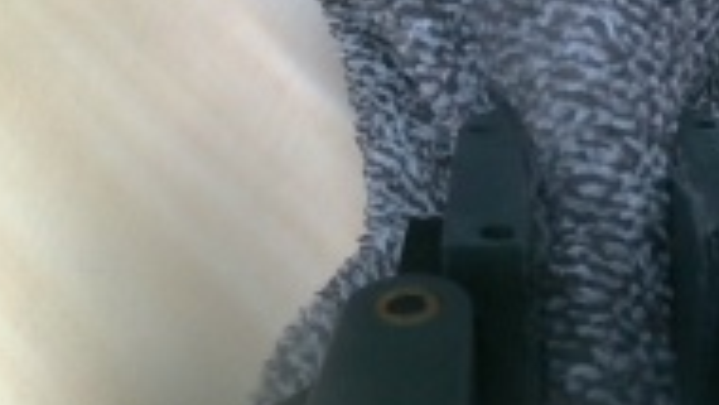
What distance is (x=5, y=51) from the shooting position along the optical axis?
18.4cm

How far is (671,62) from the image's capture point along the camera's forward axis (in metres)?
0.078

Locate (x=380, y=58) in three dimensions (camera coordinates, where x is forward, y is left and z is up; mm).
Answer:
(95, -3, 17)

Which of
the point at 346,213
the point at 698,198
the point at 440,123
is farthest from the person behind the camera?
the point at 346,213

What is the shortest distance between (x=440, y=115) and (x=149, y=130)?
9.6cm

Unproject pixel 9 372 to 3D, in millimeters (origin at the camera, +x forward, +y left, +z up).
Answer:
(172, 64, -31)

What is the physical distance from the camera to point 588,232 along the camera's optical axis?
7.7cm

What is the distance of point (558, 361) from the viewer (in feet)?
0.257

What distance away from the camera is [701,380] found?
0.227ft

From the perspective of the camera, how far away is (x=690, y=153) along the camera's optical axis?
0.076m

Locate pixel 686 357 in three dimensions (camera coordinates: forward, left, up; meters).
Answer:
(0.072, -0.030, -0.014)

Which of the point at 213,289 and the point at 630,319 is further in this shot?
the point at 213,289

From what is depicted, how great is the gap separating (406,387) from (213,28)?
13.0cm

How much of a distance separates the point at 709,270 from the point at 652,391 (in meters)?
0.016

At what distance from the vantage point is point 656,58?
0.254ft

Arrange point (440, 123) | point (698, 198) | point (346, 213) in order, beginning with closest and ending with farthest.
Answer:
point (698, 198) → point (440, 123) → point (346, 213)

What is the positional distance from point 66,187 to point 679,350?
0.134 meters

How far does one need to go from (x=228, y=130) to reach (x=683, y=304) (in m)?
0.113

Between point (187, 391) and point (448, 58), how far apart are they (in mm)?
99

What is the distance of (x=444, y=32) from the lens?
88 millimetres

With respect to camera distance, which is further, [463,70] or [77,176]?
[77,176]

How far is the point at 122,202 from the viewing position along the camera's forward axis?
0.172 meters
